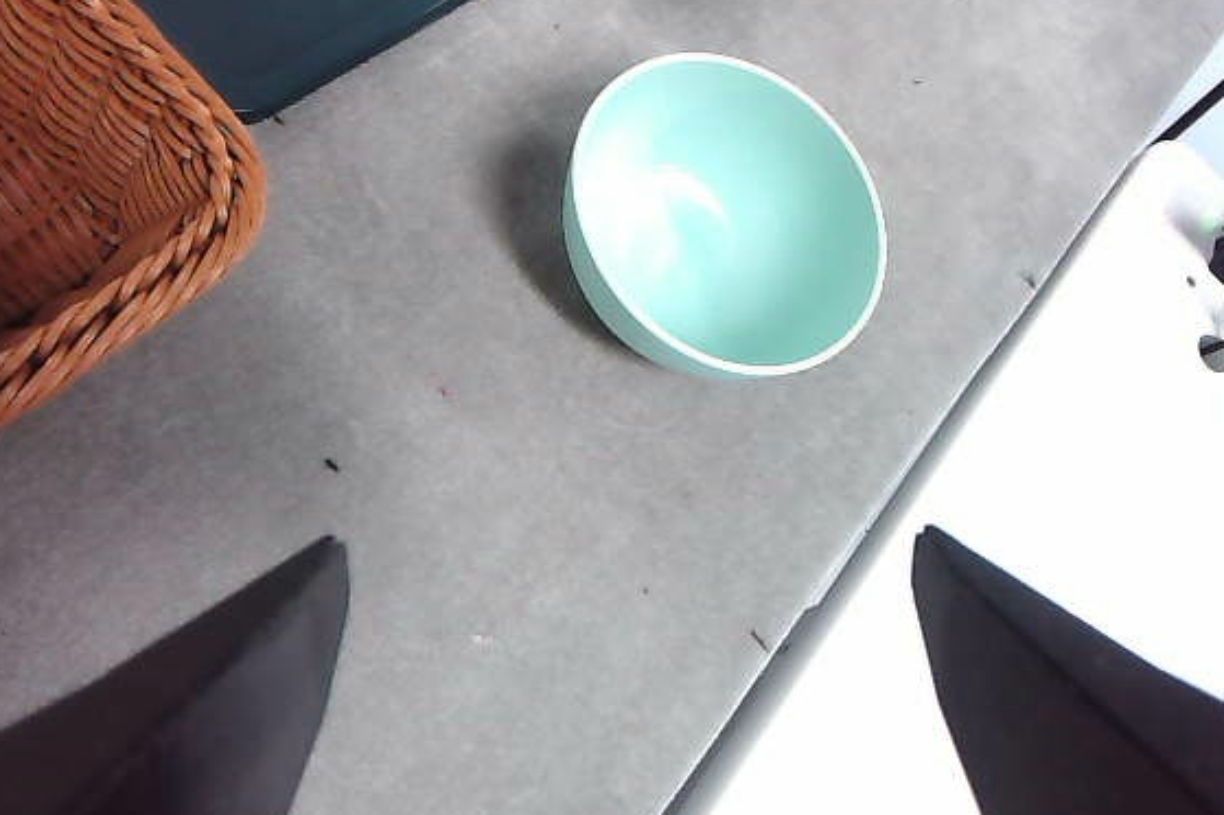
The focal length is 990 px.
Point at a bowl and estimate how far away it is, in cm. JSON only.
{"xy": [725, 213], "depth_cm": 40.0}
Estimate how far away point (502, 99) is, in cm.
38.3
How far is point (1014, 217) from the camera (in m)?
0.466
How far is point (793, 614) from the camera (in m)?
0.358
